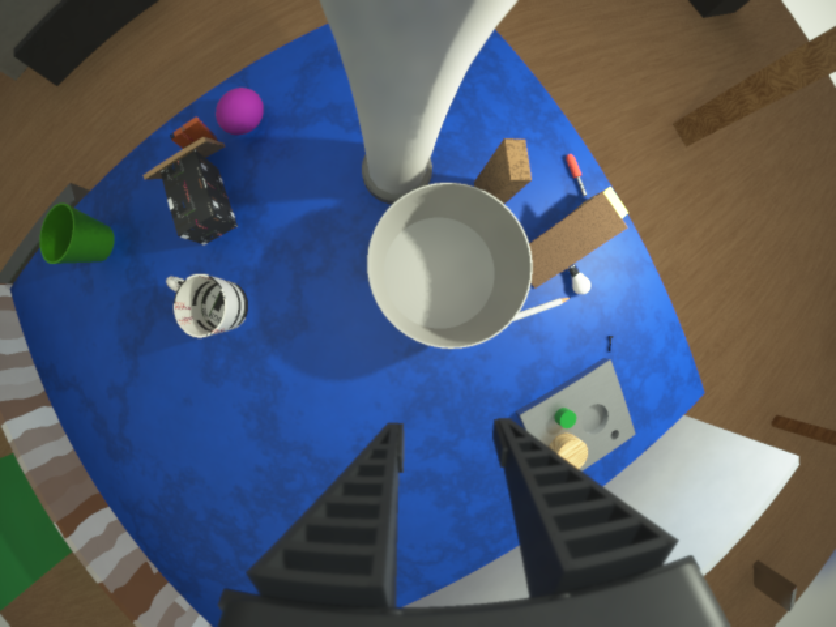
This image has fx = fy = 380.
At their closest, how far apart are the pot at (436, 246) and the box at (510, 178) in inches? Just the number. 0.3
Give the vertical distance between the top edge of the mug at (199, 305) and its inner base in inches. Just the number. 3.0
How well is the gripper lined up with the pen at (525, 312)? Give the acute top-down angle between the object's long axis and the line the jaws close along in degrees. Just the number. 16
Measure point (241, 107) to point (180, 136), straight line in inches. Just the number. 3.6
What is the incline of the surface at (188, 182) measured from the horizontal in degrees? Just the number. 0
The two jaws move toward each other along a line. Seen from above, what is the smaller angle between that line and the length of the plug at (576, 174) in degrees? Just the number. 73
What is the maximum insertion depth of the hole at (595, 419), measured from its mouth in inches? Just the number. 0.5
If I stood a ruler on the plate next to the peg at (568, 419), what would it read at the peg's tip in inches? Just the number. 0.7
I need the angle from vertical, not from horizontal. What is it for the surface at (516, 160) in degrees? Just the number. 90
